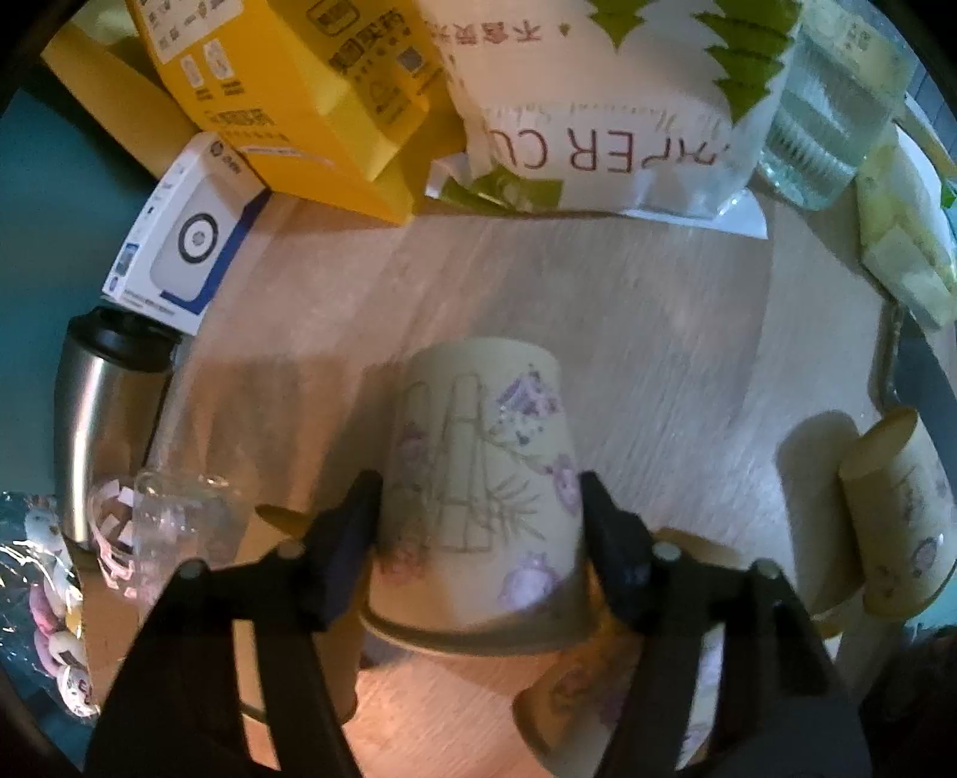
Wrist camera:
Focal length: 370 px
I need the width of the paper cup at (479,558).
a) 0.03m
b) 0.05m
b
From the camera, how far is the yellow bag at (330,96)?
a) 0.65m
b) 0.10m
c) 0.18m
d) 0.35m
b
